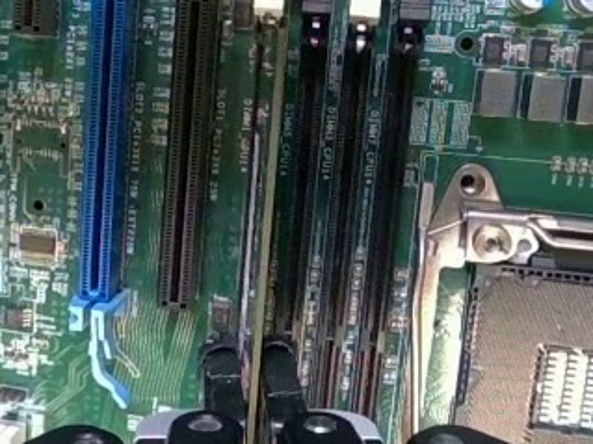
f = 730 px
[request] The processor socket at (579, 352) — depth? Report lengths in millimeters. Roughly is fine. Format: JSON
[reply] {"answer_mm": 185}
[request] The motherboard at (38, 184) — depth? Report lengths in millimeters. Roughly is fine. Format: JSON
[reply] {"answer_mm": 184}
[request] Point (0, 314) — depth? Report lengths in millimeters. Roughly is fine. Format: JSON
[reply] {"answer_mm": 191}
